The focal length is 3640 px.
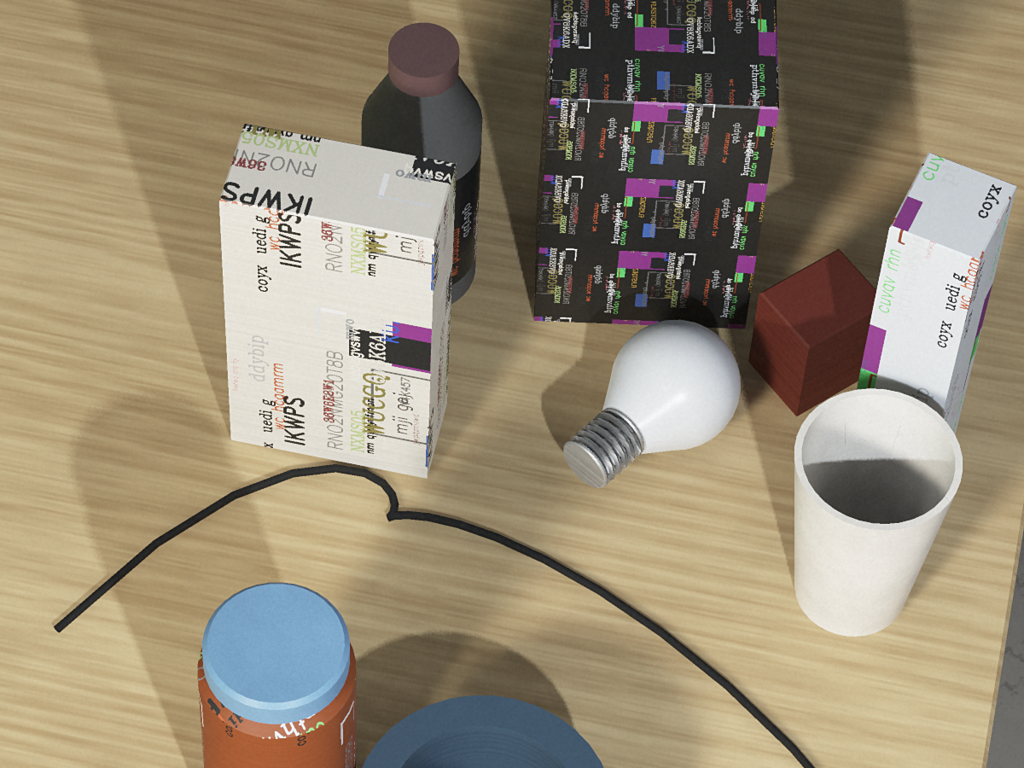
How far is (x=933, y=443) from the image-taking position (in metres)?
1.51

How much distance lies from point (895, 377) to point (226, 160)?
35.4cm

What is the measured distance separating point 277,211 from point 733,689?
0.932 ft

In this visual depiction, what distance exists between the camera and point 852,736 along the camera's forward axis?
153.1 cm

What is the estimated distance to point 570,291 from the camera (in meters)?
1.62

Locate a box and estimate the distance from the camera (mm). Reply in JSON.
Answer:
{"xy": [337, 298], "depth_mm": 1497}

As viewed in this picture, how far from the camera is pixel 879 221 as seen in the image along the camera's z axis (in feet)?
5.53

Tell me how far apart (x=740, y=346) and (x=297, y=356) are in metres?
0.22

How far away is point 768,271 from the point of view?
1.67 metres

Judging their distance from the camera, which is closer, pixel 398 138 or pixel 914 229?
pixel 914 229

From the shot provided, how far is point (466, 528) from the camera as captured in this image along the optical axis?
1.58 metres

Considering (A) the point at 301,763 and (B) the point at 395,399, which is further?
(B) the point at 395,399

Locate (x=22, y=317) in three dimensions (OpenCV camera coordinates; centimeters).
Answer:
(-22.0, -3.0, 163.6)

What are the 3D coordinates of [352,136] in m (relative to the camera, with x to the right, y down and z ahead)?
(-0.075, -0.116, 1.701)

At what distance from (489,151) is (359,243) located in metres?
0.25

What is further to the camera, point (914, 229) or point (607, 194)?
point (607, 194)

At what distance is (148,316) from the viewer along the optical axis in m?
1.64

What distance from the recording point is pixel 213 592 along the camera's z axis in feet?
5.12
